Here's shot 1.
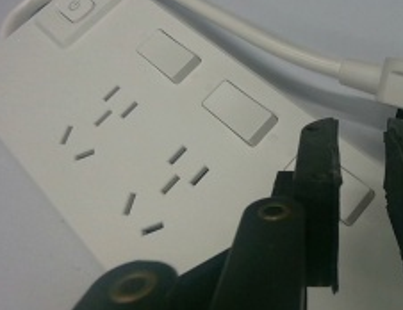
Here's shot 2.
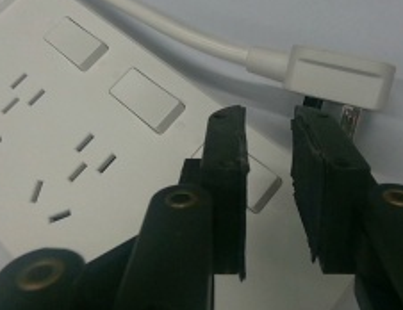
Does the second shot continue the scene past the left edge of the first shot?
No

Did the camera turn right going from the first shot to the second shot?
Yes

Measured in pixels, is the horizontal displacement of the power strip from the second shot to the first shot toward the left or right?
Right

